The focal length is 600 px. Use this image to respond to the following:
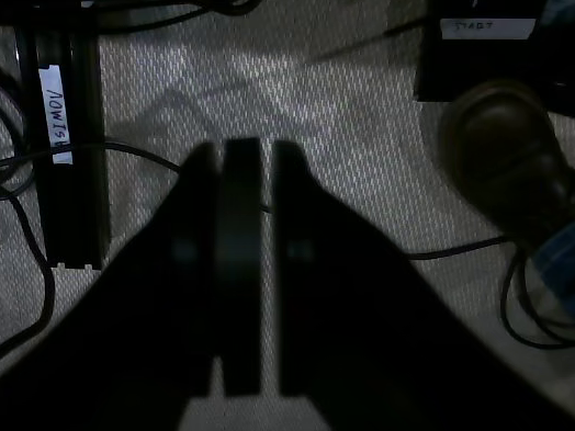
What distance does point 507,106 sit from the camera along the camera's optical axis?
51.5 cm

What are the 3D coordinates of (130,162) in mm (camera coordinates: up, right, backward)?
(55, -163, -625)

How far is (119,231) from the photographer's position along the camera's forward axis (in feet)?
2.216

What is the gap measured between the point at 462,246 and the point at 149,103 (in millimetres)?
371

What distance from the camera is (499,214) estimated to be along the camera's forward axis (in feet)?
1.846

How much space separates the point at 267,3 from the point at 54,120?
0.223 meters

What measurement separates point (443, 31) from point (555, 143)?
146 mm

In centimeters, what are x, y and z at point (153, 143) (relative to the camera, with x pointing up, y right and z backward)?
(7.3, -13.4, -60.4)

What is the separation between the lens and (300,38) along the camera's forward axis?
550mm

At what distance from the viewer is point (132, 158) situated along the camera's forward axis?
621 millimetres

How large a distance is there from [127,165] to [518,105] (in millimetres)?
383

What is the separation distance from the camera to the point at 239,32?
1.795 feet

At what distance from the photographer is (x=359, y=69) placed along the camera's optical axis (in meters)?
0.567

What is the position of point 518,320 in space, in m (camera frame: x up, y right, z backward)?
(-0.129, 0.283, -0.734)

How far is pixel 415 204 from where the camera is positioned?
64.9 centimetres

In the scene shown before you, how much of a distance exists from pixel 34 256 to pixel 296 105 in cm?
36.2

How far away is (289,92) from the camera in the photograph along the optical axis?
578 millimetres

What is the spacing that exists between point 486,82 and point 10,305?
60.4 centimetres
